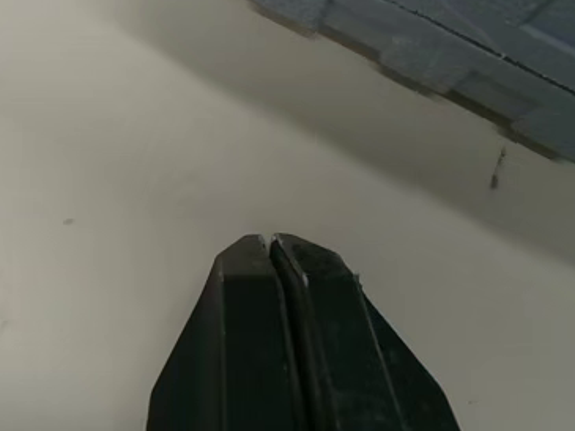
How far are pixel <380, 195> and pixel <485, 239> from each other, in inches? I get 0.8 inches.
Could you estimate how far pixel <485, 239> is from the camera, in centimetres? About 11.5 centimetres from the camera.
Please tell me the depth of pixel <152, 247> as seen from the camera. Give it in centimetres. Estimated at 10.2 centimetres.
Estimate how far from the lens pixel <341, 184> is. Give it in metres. Roughly 0.111 metres.
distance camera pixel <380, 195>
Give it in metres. Close to 0.112 metres.
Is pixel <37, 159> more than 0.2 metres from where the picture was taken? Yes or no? no
